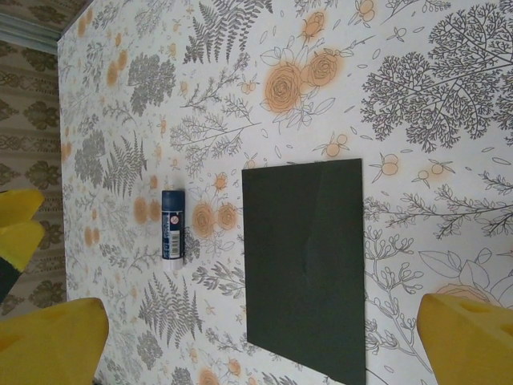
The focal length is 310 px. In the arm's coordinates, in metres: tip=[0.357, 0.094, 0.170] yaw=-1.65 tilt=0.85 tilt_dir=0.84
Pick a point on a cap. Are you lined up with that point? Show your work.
Cap: pixel (171, 265)
Where the gripper would land, going straight down: (417, 248)
Error right in the image ≈ -0.276 m
Error up in the image ≈ -0.040 m
Image right, in the arm's axes = (cos(yaw), sin(yaw)) = (cos(-1.65), sin(-1.65)) = (-0.079, -0.997)
Image up, in the arm's axes = (-sin(yaw), cos(yaw)) = (0.997, -0.079)
Move = error right × image right + error up × image up = -0.276 × (-0.079, -0.997) + (-0.040) × (0.997, -0.079) = (-0.018, 0.278) m
New position = tip + move = (0.357, 0.094) + (-0.018, 0.278) = (0.339, 0.372) m
Distance to move = √((-0.018)² + 0.278²) = 0.279 m
Lined up (within 0.02 m)? 0.279 ≥ 0.02, so no
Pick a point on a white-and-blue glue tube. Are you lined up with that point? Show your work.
White-and-blue glue tube: pixel (173, 200)
Where the gripper would land, going straight down: (417, 248)
Error right in the image ≈ -0.263 m
Error up in the image ≈ 0.039 m
Image right, in the arm's axes = (cos(yaw), sin(yaw)) = (cos(-1.65), sin(-1.65)) = (-0.079, -0.997)
Image up, in the arm's axes = (-sin(yaw), cos(yaw)) = (0.997, -0.079)
Move = error right × image right + error up × image up = -0.263 × (-0.079, -0.997) + 0.039 × (0.997, -0.079) = (0.060, 0.259) m
New position = tip + move = (0.357, 0.094) + (0.060, 0.259) = (0.417, 0.353) m
Distance to move = √(0.060² + 0.259²) = 0.266 m
Lined up (within 0.02 m)? 0.266 ≥ 0.02, so no
